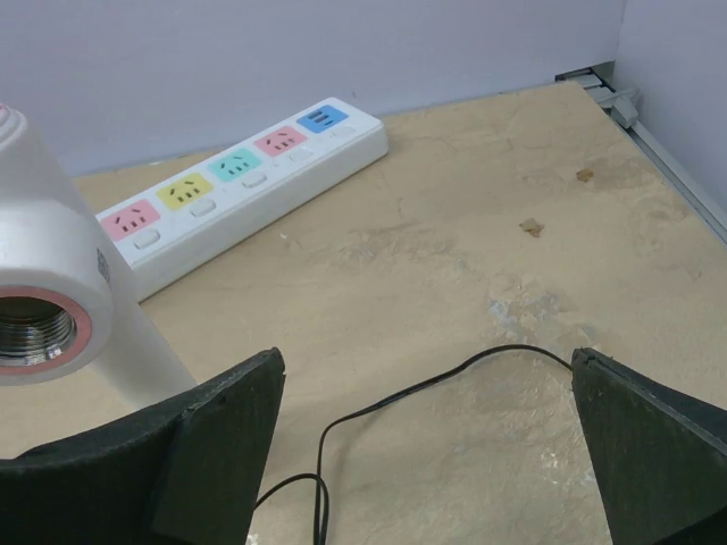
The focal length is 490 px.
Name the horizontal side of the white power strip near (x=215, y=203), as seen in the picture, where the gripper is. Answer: Right.
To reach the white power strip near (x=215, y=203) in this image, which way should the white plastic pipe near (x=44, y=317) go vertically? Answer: Up.
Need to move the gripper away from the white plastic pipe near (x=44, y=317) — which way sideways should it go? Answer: Right.
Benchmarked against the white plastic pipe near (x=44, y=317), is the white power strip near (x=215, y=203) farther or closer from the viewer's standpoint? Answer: Farther.
